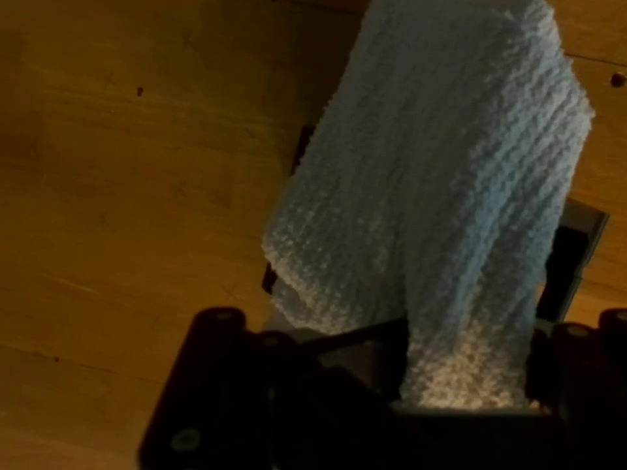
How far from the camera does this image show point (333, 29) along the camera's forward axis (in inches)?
12.41

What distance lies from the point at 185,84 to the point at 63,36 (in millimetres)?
92

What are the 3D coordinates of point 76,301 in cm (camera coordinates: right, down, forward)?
(-19.3, 5.4, 39.5)

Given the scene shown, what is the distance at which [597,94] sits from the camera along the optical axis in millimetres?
302

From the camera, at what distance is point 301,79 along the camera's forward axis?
12.85 inches

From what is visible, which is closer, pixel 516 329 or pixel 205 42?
pixel 516 329

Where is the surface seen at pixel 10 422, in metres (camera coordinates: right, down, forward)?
(-0.270, 0.167, 0.433)

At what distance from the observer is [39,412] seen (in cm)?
42.7

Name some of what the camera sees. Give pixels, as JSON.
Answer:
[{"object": "towel", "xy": [441, 164]}]

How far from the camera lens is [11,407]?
43.0 cm

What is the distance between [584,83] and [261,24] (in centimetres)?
21.2

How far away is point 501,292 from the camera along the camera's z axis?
12.1cm

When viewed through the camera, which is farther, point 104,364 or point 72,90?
point 104,364

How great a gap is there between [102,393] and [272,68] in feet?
1.001

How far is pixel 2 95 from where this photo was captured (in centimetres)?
35.9

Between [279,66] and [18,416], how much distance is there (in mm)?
379

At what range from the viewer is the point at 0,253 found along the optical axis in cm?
39.3

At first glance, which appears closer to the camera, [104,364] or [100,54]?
[100,54]
